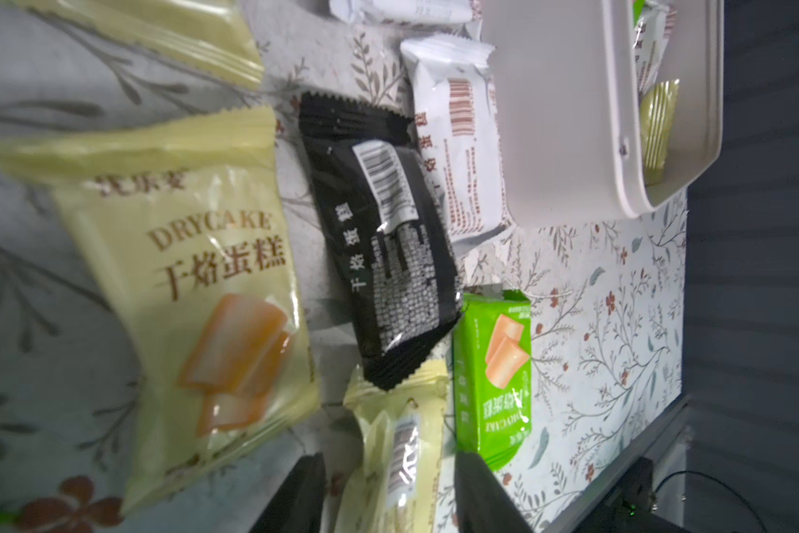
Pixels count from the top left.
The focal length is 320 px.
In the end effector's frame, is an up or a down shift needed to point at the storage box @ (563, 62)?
up
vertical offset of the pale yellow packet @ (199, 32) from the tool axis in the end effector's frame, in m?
up 0.103 m
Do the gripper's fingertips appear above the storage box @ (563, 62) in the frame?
nope
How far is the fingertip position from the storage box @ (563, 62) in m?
0.158 m
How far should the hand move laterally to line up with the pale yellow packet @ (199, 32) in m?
left 0.042 m
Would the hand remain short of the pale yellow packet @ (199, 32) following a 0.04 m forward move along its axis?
nope
